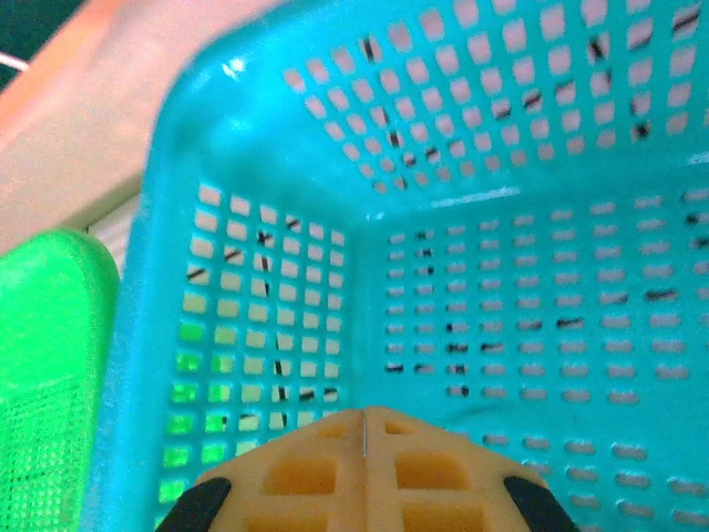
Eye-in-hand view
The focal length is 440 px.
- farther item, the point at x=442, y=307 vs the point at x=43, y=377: The point at x=43, y=377.
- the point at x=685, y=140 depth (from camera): 15.2 cm.
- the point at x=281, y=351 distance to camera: 18.4 cm.
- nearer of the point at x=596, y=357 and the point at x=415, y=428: The point at x=415, y=428.
